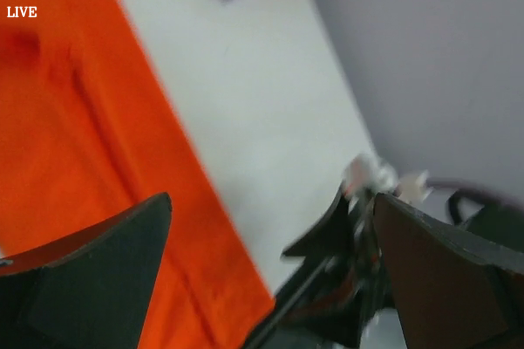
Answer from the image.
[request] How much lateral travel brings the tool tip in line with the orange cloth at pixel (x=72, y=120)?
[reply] Left: 19.6cm.
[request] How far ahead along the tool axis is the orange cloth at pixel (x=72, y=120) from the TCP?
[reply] 16.4cm.
